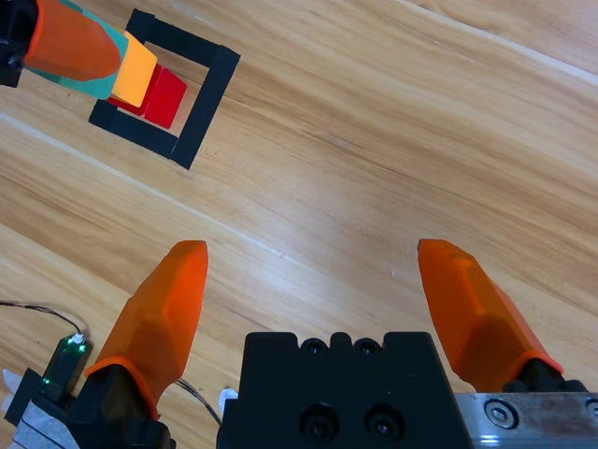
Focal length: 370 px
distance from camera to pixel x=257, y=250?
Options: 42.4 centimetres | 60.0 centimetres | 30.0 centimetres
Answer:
30.0 centimetres
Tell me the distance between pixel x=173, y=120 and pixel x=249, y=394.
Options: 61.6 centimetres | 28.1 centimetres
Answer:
28.1 centimetres
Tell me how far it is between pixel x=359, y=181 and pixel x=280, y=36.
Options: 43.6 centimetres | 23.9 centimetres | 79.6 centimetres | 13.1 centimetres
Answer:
13.1 centimetres
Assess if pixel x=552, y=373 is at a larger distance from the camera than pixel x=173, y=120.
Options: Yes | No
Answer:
No
